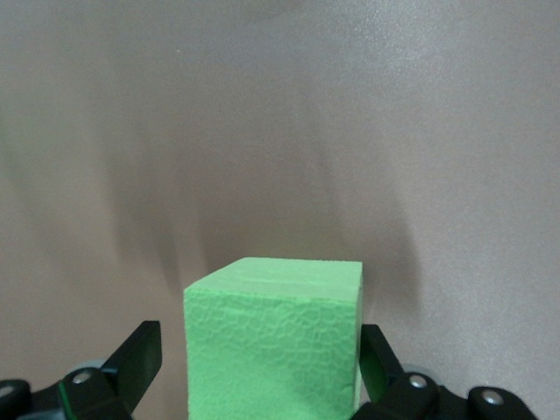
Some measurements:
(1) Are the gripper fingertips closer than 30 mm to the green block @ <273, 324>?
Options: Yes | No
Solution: No
